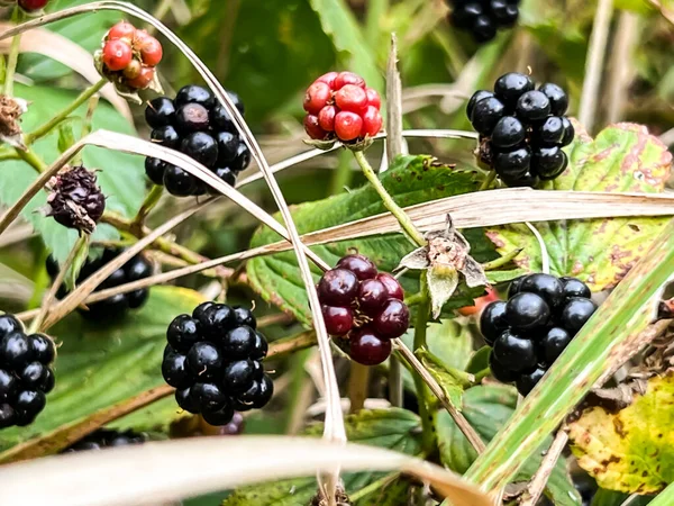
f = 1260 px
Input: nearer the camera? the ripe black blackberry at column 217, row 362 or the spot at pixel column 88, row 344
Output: The ripe black blackberry at column 217, row 362.
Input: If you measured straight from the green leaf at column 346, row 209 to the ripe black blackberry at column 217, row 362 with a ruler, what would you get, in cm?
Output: About 4.9 cm.
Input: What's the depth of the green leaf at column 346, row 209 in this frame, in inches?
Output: About 8.8 in.
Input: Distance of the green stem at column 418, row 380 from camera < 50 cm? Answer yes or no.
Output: Yes.
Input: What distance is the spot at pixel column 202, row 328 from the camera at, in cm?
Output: About 19.0 cm.
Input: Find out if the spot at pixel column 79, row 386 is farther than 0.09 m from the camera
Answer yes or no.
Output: Yes.
